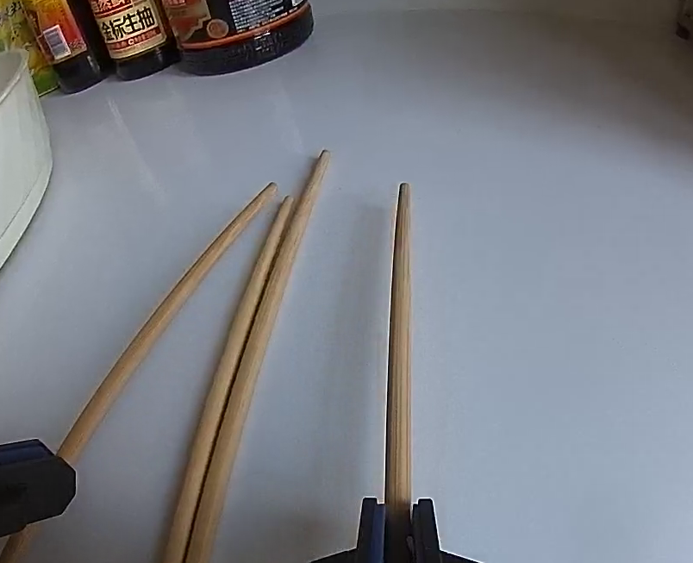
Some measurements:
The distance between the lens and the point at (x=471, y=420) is 15.3 cm.
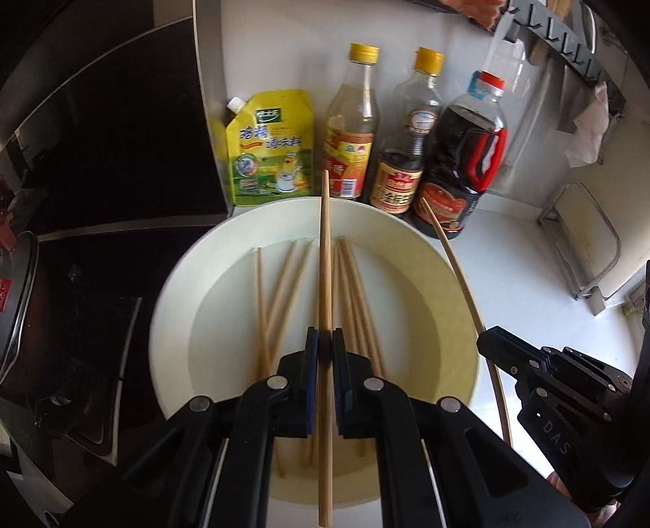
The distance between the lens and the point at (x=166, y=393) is 14.9 cm.
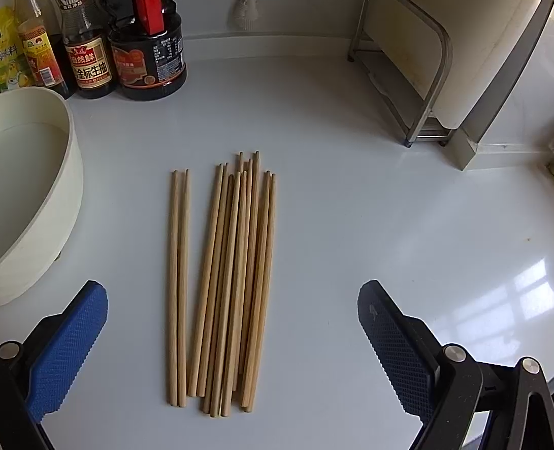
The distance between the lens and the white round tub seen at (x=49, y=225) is 21.2 cm.
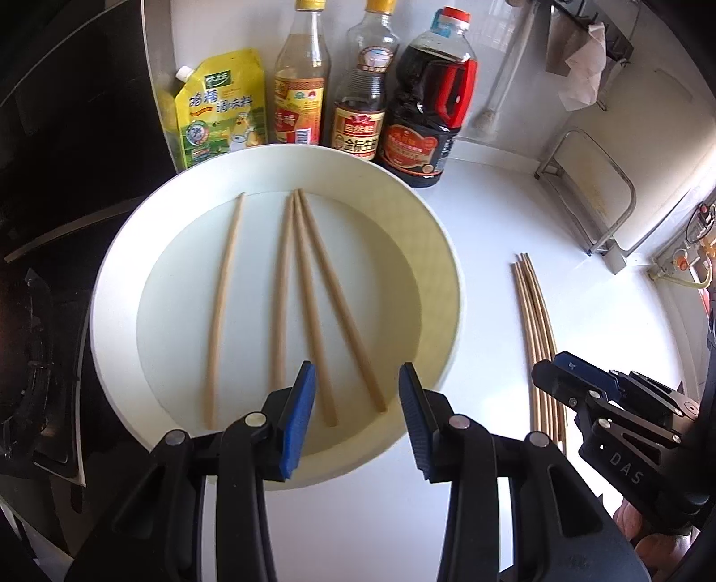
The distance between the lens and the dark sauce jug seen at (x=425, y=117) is 26.6 cm.
